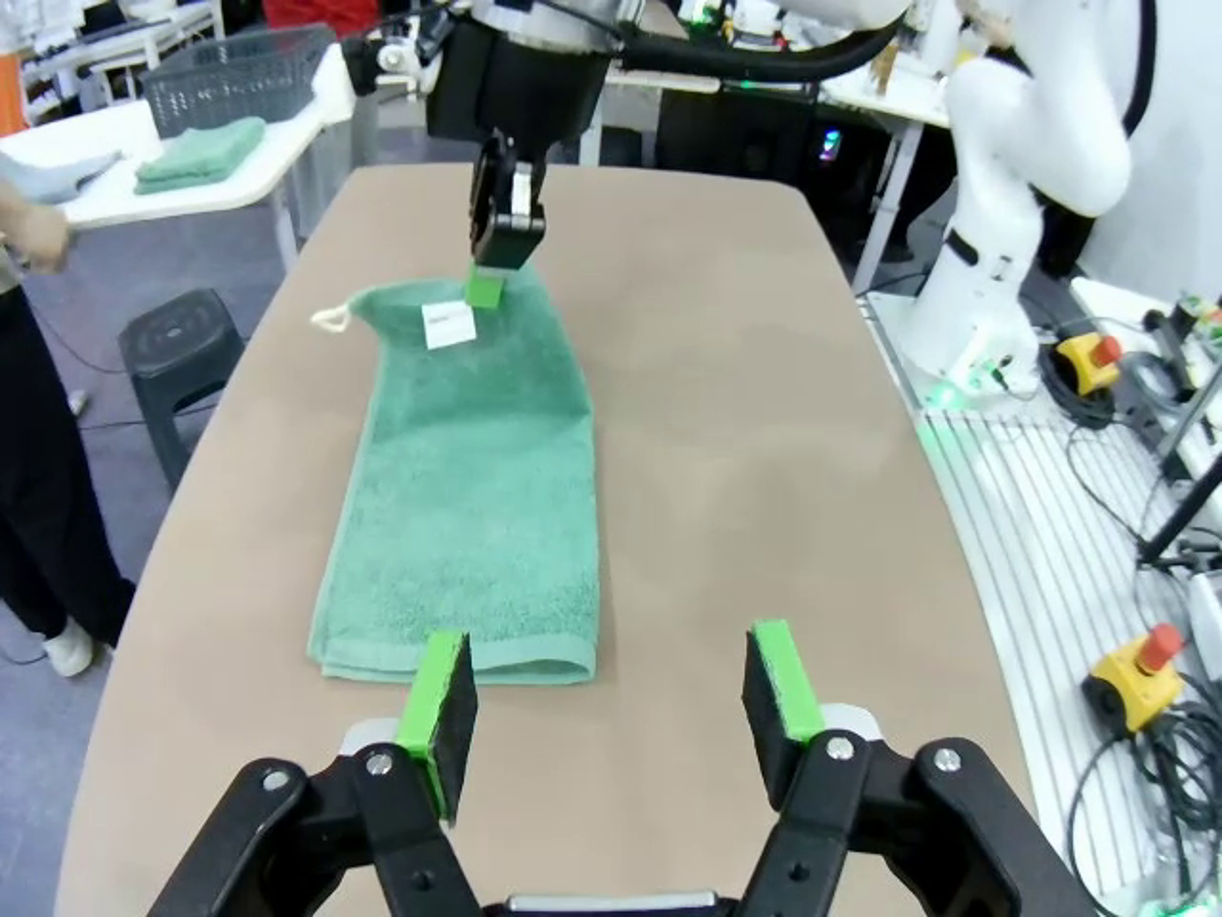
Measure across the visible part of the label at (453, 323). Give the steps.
True size ≈ 3.3 cm
Edges: (424, 327), (475, 320)
Size in the image = √((475 - 424)² + (327 - 320)²) = 51 px
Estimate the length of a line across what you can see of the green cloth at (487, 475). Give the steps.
True size ≈ 17.6 cm
Edges: (352, 473), (592, 478)
Size in the image = √((592 - 352)² + (478 - 473)²) = 240 px
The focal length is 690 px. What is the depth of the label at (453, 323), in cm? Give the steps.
Depth = focal length · true size / size in the image = 690 · 3.3 / 51 = 44.6 cm
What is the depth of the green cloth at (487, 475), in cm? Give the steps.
Depth = focal length · true size / size in the image = 690 · 17.6 / 240 = 50.6 cm
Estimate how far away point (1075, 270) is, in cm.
272.4
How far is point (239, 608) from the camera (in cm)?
40.4
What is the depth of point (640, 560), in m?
0.46
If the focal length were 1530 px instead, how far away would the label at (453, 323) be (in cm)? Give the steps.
Depth = focal length · true size / size in the image = 1530 · 3.3 / 51 = 99.0 cm
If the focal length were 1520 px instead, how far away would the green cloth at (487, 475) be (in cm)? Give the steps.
Depth = focal length · true size / size in the image = 1520 · 17.6 / 240 = 111.5 cm
